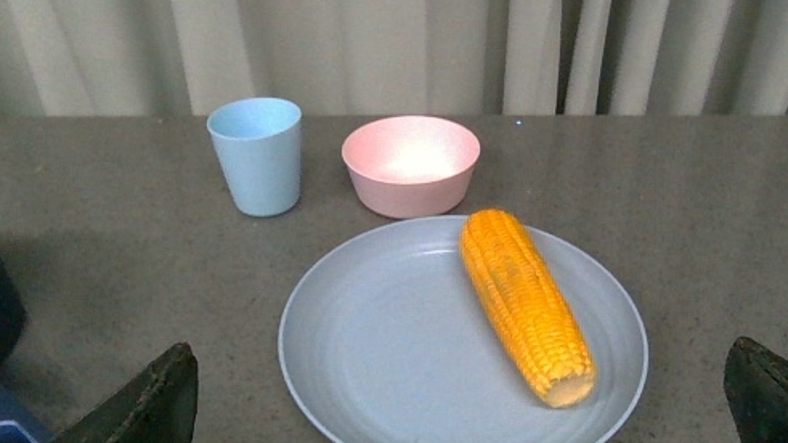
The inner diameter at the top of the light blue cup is 6.9 centimeters.
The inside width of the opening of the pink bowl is 10.5 centimeters.
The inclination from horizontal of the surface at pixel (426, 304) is 1°.
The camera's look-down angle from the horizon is 34°.
